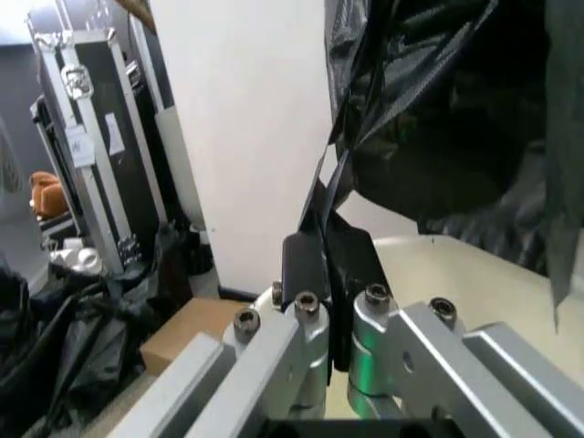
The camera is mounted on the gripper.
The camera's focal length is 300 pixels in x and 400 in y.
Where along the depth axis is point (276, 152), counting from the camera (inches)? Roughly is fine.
about 24 inches
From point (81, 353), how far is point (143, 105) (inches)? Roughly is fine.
about 34 inches
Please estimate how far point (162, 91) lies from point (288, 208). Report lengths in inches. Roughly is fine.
about 37 inches
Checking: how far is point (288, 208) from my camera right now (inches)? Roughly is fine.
about 24 inches
